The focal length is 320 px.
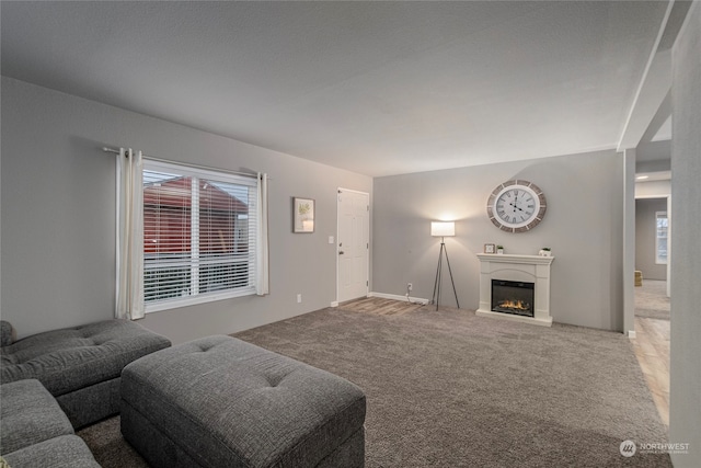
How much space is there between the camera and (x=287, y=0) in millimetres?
1610

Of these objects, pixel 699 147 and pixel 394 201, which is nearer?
pixel 699 147

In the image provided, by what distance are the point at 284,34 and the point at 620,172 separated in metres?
4.63

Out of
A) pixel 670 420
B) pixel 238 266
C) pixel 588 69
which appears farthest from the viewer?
pixel 238 266

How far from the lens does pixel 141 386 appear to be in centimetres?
181

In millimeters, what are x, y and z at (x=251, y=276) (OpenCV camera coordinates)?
(-1329, 573, 4320)

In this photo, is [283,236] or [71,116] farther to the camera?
[283,236]

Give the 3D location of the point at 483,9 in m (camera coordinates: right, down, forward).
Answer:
(0.69, -1.16, 1.66)

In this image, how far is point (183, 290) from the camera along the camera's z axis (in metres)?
3.63

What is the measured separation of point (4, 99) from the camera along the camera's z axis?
2.47 m

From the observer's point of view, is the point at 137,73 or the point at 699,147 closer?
the point at 699,147

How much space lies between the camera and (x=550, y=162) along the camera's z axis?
4.75 meters

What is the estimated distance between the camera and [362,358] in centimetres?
331

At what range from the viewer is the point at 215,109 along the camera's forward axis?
3.06 m

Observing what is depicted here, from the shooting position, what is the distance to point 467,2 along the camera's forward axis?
161 centimetres

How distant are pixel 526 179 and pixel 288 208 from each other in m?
3.64

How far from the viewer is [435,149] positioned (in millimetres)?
4410

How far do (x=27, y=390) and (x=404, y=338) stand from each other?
3312 mm

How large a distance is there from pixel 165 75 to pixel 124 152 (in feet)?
3.52

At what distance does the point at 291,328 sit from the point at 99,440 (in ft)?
8.00

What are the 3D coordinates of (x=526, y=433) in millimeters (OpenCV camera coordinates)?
(1134, 1285, 2078)

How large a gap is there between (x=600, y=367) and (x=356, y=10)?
3.70 meters

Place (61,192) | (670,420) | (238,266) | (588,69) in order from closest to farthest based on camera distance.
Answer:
(670,420) < (588,69) < (61,192) < (238,266)
